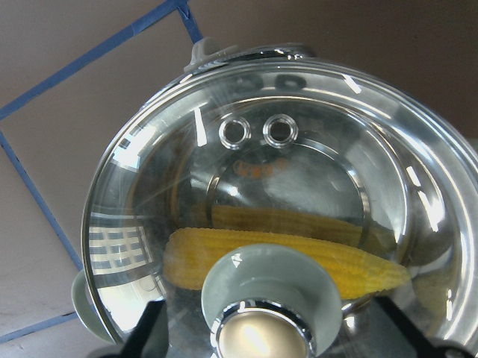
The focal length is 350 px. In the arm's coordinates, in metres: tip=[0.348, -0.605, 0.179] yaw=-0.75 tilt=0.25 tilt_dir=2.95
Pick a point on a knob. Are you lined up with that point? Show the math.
Knob: at (262, 331)
Going straight down, the gripper lands at: (266, 306)
Error right in the image ≈ 0.002 m
Error up in the image ≈ 0.008 m (measured in the arm's xy plane; from this camera angle, the point appears below the landing spot)
Image right, in the arm's axes = (cos(yaw), sin(yaw)) = (cos(-0.75), sin(-0.75)) = (0.732, -0.682)
Image up, in the arm's axes = (-sin(yaw), cos(yaw)) = (0.682, 0.732)
Move = error right × image right + error up × image up = 0.002 × (0.732, -0.682) + 0.008 × (0.682, 0.732) = (0.007, 0.004) m
Goal = tip + move = (0.348, -0.605) + (0.007, 0.004) = (0.355, -0.601) m
Distance to move = √(0.007² + 0.004²) = 0.008 m
Lined up (within 0.02 m)? 0.008 < 0.02, so yes
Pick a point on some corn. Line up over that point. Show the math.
Corn: at (337, 263)
Going straight down, the gripper lands at: (266, 306)
Error right in the image ≈ 0.038 m
Error up in the image ≈ -0.018 m (measured in the arm's xy plane; from this camera angle, the point appears above the landing spot)
Image right, in the arm's axes = (cos(yaw), sin(yaw)) = (cos(-0.75), sin(-0.75)) = (0.732, -0.682)
Image up, in the arm's axes = (-sin(yaw), cos(yaw)) = (0.682, 0.732)
Move = error right × image right + error up × image up = 0.038 × (0.732, -0.682) + (-0.018) × (0.682, 0.732) = (0.016, -0.039) m
Goal = tip + move = (0.348, -0.605) + (0.016, -0.039) = (0.364, -0.644) m
Distance to move = √(0.016² + (-0.039)²) = 0.042 m
Lined up before moving (within 0.02 m)? 0.042 ≥ 0.02, so no
